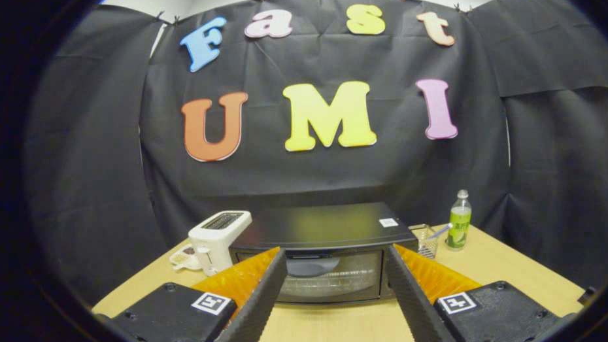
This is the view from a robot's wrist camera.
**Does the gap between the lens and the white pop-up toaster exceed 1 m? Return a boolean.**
False

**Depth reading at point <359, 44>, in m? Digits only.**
0.775

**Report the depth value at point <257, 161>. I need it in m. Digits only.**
0.810

